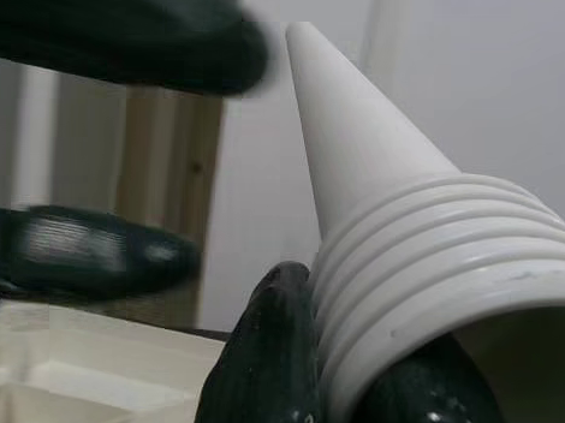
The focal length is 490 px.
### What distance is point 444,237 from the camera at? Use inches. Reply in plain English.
Looking through the camera, point 444,237 is about 2.4 inches away.

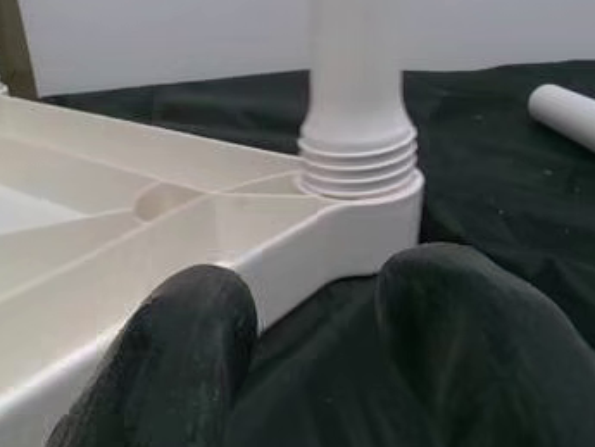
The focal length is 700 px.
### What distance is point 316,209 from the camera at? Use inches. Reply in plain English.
Looking through the camera, point 316,209 is about 10.3 inches away.

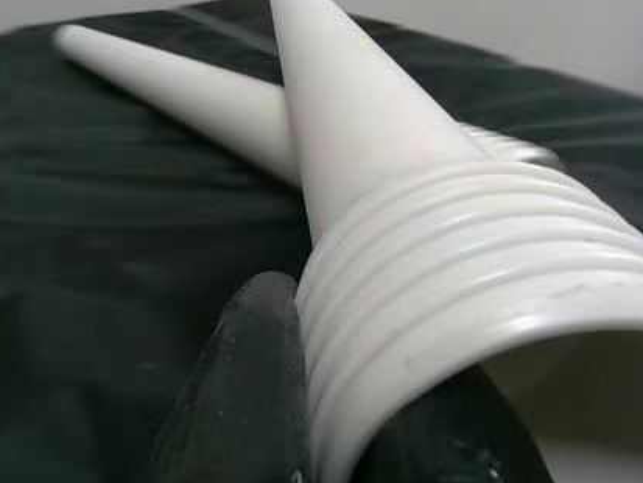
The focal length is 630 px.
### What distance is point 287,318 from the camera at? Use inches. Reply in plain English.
Looking through the camera, point 287,318 is about 2.7 inches away.

